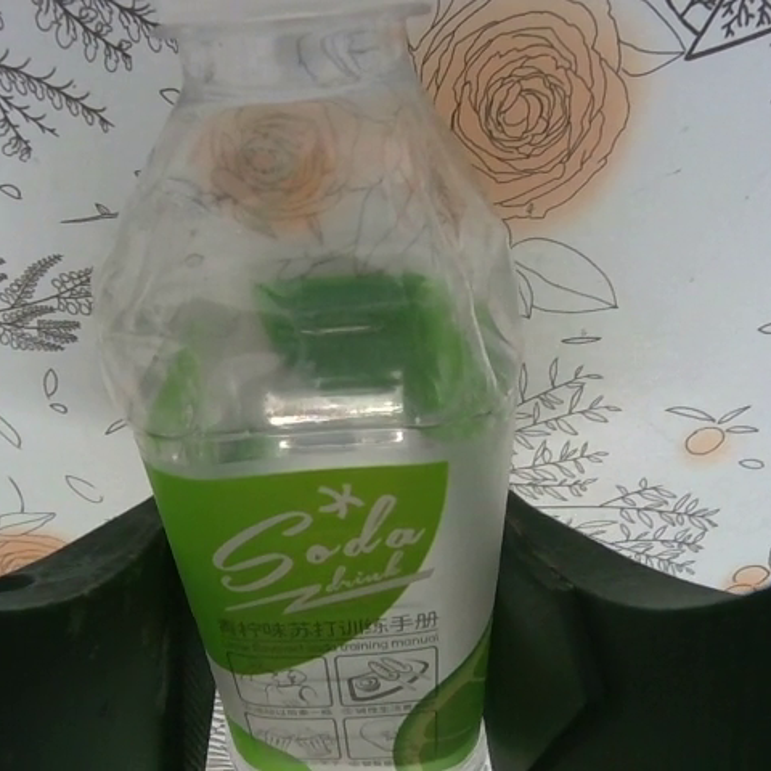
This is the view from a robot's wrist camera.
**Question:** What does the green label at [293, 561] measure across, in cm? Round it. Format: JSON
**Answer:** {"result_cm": 3}

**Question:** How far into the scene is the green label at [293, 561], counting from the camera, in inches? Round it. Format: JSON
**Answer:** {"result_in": 3}

